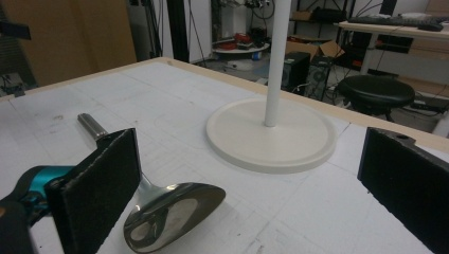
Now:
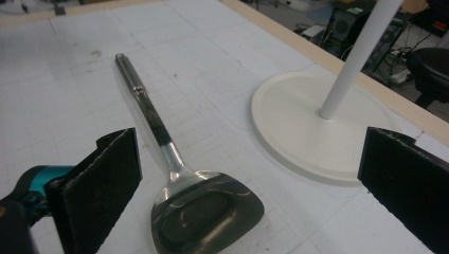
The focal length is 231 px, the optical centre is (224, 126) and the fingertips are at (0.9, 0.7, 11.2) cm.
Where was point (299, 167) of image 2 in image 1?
[255, 165]
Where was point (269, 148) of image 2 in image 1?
[227, 157]
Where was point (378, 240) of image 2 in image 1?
[333, 205]
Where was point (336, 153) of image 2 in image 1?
[284, 149]
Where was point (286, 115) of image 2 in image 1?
[237, 131]
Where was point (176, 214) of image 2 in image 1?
[148, 218]
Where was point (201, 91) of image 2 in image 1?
[161, 128]
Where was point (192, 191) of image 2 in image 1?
[162, 200]
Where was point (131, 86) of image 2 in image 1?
[95, 133]
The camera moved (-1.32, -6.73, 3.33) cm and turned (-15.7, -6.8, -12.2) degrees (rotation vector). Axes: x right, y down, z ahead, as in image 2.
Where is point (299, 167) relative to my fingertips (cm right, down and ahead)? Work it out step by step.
Match in image 1: (255, 165)
Lens distortion: small
With the camera's turn undone = (255, 165) rotated by (15.7, 6.8, 12.2) degrees = (281, 110)
Shift in y = 110 - 167 = -57 px
Pixels from centre = 110 - 126 = -16 px
Depth = (focal length * move down - pixels from centre * move ahead) / shift = (231 * (-6.73) - (-16) * 3.33) / (-57) = (-1554.63 - (-53.28)) / (-57) = -1501.35 / (-57) = 26.3 cm
Right of the camera = (x - centre x) * depth / focal length = (299 - 224) * 26.3 / 231 = 8.5 cm
Down from the camera = (y - centre y) * depth / focal length = (167 - 126) * 26.3 / 231 = 4.7 cm
From the fingertips = (right, down, depth) - fingertips = (8.5, 4.7, 26.3) - (0.9, 0.7, 11.2) = (7.6, 4.0, 15.1) cm
Is that point where the fingertips would close? no
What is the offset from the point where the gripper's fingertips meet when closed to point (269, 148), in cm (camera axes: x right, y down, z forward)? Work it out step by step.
Match in image 1: (227, 157)
Lens distortion: small
With the camera's turn undone = (227, 157) rotated by (15.7, 6.8, 12.2) degrees = (255, 97)
Shift in y = 97 - 148 = -51 px
Pixels from centre = 97 - 126 = -29 px
Depth = (focal length * move down - pixels from centre * move ahead) / shift = (231 * (-6.73) - (-29) * 3.33) / (-51) = (-1554.63 - (-96.57)) / (-51) = -1458.06 / (-51) = 28.6 cm
Right of the camera = (x - centre x) * depth / focal length = (269 - 224) * 28.6 / 231 = 5.6 cm
Down from the camera = (y - centre y) * depth / focal length = (148 - 126) * 28.6 / 231 = 2.7 cm
From the fingertips = (right, down, depth) - fingertips = (5.6, 2.7, 28.6) - (0.9, 0.7, 11.2) = (4.7, 2.0, 17.4) cm
Is that point where the fingertips would close? no
